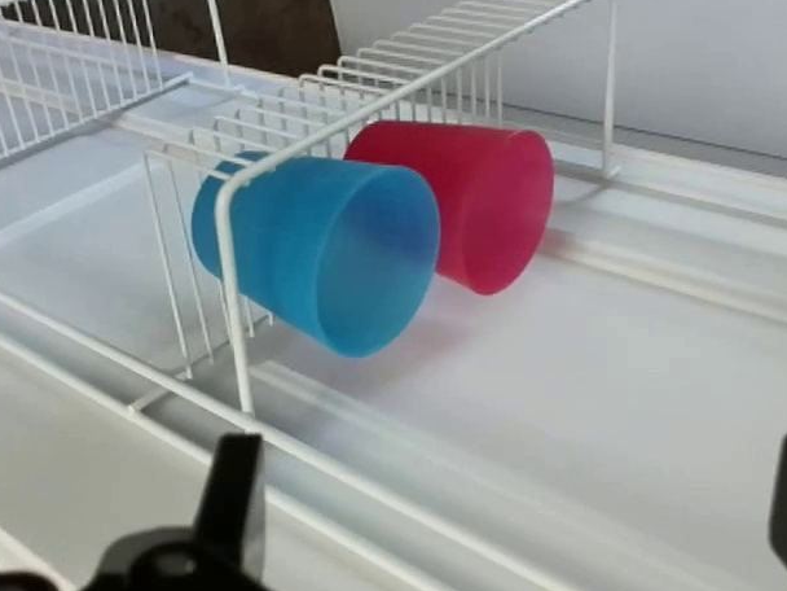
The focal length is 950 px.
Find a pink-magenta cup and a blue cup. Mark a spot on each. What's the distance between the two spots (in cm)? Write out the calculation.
Pink-magenta cup: at (474, 198), depth ≈ 39.9 cm
Blue cup: at (320, 250), depth ≈ 36.4 cm
Gap across the image ≈ 6.9 cm
Depth gap = 39.9 - 36.4 = 3.5 cm
Total distance = sqrt(gap across the image^2 + depth gap^2) = sqrt(6.9^2 + 3.5^2) = 7.7 cm
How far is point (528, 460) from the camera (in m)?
0.38
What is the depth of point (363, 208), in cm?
37.1
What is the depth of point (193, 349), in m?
0.47
